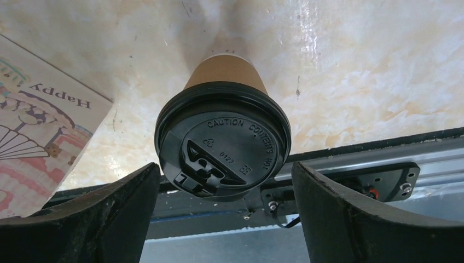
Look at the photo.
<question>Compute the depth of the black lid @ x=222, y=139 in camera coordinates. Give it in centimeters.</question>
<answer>Estimated at 13.8 cm.</answer>
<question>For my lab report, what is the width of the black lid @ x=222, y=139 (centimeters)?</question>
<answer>That'd be about 8.3 cm.</answer>
